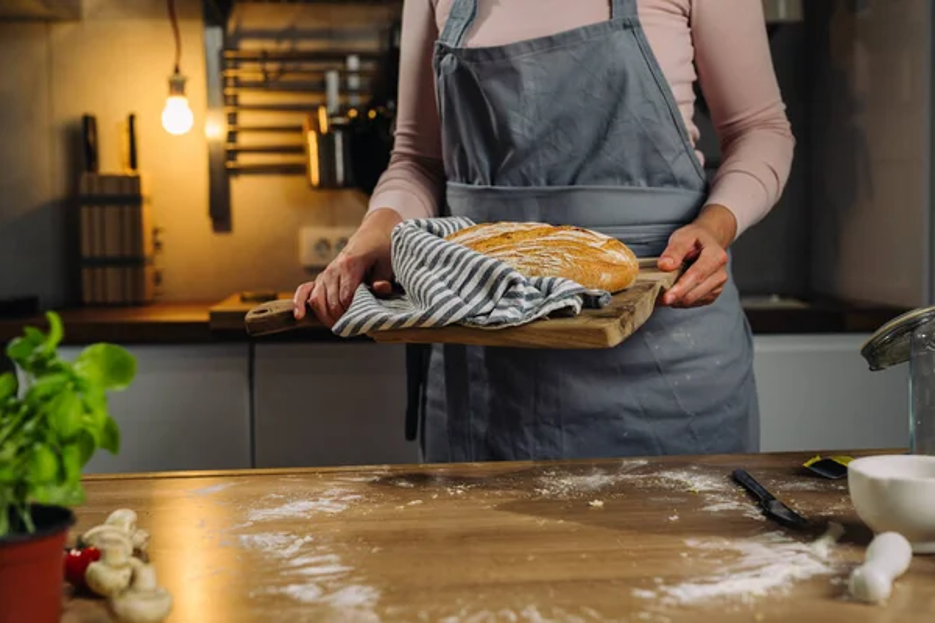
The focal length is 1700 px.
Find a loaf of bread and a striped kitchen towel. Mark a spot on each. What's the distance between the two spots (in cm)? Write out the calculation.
Loaf of bread: at (555, 253), depth ≈ 201.7 cm
Striped kitchen towel: at (457, 288), depth ≈ 186.9 cm
Offset across the image ≈ 12.4 cm
Depth offset = 201.7 − 186.9 = 14.8 cm
Distance = √(offset across the image² + depth offset²) = √(12.4² + 14.8²) = 19.3 cm
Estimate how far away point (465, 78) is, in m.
2.267
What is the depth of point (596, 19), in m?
2.223
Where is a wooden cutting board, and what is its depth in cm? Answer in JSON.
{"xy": [516, 337], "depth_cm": 181.3}
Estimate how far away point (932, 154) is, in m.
2.996
